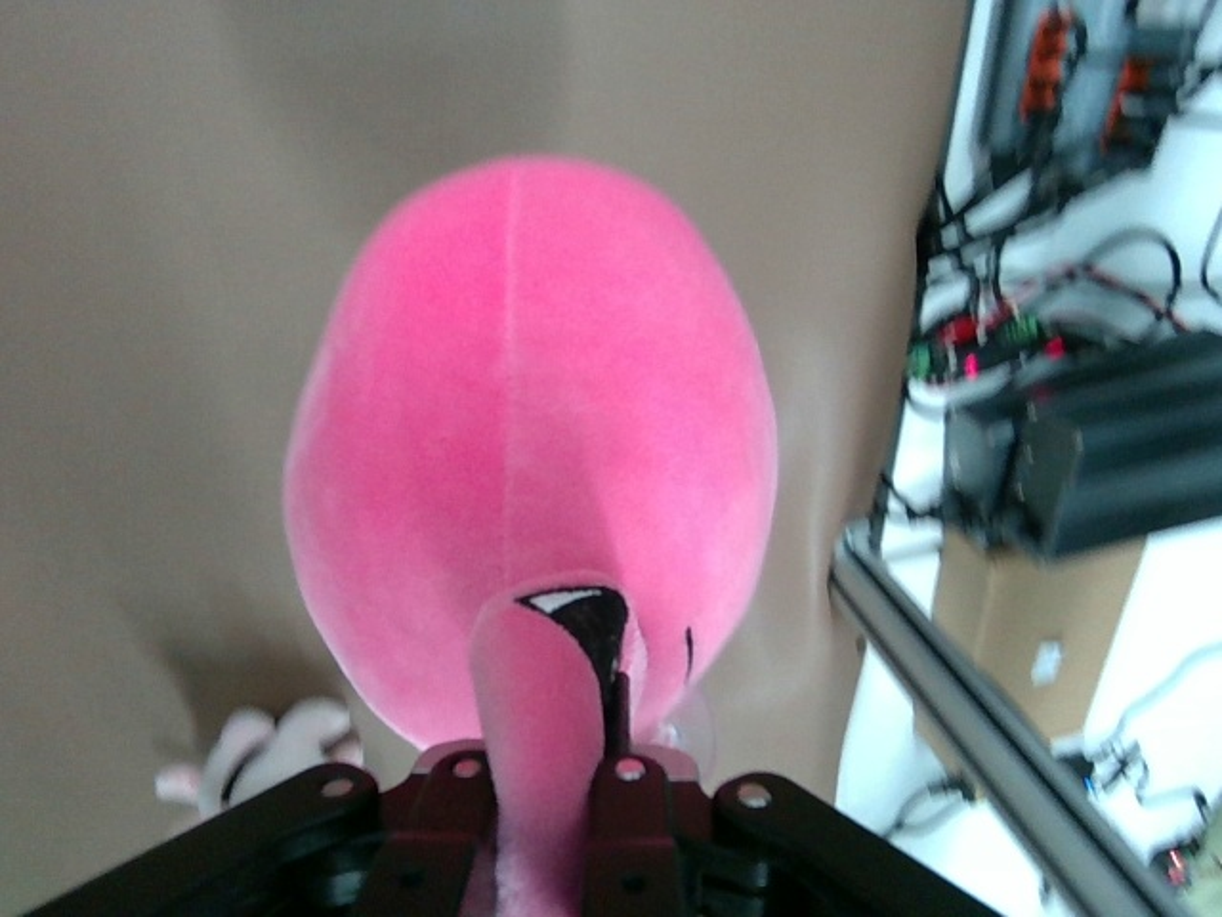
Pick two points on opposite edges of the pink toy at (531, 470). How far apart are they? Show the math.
True size ≈ 18.3 cm
Opposite edges: (389, 723), (677, 210)
Apparent size = √((677 - 389)² + (723 - 210)²) = 588 px
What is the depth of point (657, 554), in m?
0.18
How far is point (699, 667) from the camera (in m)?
0.19
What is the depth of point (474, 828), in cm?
10.5
